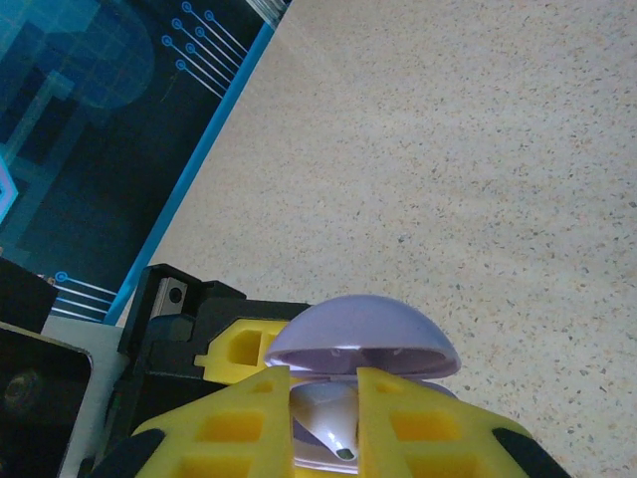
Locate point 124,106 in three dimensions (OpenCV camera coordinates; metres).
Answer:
(-0.337, -0.237, 0.668)

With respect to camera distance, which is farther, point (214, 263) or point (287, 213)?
point (214, 263)

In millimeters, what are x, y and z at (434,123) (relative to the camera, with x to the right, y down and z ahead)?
(114, -118, 386)

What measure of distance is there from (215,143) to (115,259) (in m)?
0.280

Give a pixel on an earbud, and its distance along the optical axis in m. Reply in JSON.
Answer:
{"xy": [334, 430], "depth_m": 0.086}

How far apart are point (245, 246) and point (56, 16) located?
18.36 inches

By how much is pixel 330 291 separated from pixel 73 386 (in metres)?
0.294

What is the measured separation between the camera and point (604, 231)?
254 mm

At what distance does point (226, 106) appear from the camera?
0.761 m

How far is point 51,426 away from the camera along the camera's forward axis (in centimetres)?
9.3

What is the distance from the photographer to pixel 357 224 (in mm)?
396

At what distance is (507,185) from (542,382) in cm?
15.1

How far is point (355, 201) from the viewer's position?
411 mm

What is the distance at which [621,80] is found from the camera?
0.943 feet

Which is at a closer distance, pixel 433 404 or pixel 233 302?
pixel 433 404

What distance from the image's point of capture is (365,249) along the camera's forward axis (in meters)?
0.376

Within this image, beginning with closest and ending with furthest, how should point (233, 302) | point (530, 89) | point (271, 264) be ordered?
point (233, 302)
point (530, 89)
point (271, 264)

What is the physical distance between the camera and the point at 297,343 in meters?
0.092
